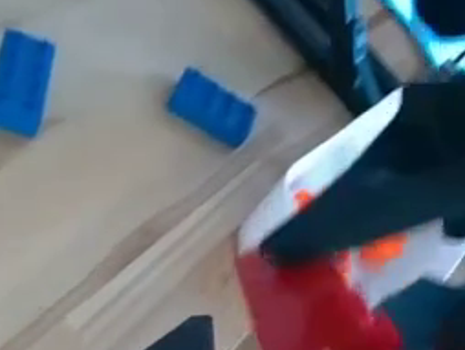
1. narrower than 7.9 centimeters, the blue block at (204, 105)? Format: JSON
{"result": true}
2. What's the straight distance from the red block at (330, 345) over to the blue block at (204, 105)? Give it in cm. Format: JSON
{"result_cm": 33.4}
3. How long is the blue block at (204, 105) in reality? Give it in cm. Format: JSON
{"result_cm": 6.3}
